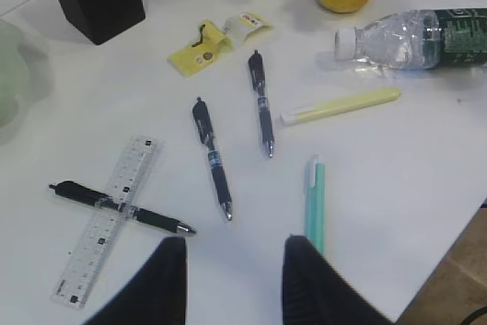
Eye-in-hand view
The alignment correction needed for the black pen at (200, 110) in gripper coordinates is 31 millimetres left and 55 millimetres down.
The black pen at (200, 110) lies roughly 351 millimetres from the fingertips.
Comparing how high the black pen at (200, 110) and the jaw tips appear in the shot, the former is higher.
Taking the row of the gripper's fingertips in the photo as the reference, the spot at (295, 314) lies below it.
